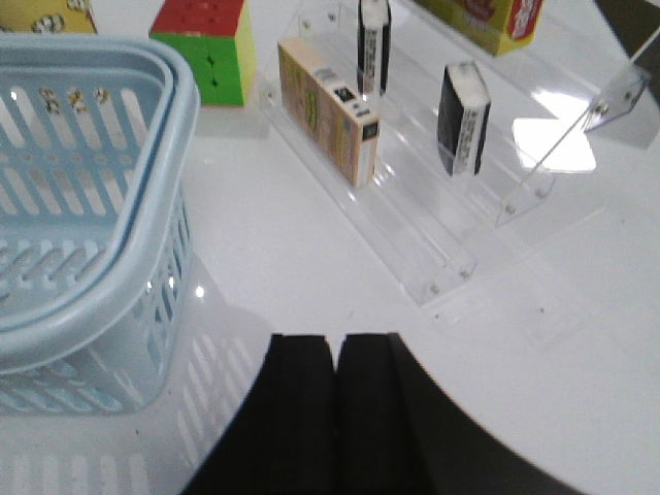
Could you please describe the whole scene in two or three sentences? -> A white, shiny surface holds a light blue plastic basket with slotted sides on the left and a clear stand with several small boxes on the right. A red and green box and part of a yellowish one are at the top left. The black tips of a gripper reach in from the bottom edge.
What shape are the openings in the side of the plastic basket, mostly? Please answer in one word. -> Elongated
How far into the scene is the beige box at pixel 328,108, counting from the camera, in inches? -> 18.6
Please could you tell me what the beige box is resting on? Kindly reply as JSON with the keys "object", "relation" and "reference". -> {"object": "beige box", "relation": "on", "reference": "clear stand"}
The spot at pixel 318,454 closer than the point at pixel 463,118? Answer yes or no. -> Yes.
